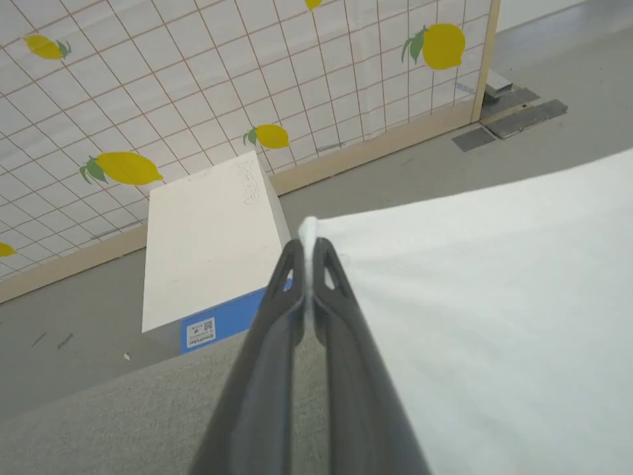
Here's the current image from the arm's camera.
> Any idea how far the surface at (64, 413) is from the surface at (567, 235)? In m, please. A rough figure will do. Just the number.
0.37
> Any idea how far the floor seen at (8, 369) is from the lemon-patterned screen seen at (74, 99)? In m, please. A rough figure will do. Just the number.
0.61
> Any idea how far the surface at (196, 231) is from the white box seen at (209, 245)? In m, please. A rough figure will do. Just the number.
0.04
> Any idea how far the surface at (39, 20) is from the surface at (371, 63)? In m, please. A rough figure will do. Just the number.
0.48
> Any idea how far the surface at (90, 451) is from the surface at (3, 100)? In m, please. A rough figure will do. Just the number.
0.51
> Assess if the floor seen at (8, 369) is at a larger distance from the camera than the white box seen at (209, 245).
yes
